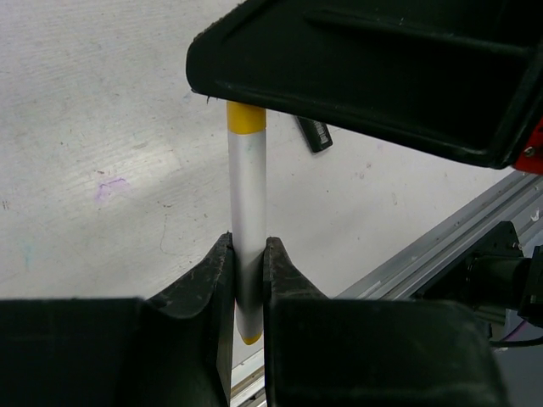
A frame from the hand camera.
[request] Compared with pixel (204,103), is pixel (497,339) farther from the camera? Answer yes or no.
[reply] Yes
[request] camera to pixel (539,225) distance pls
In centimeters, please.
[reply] Approx. 50.1 cm
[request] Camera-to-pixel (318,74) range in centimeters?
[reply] Approx. 8.2 cm
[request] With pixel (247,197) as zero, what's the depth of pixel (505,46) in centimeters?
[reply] Approx. -5.3 cm
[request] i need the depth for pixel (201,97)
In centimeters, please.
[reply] Approx. 29.5 cm
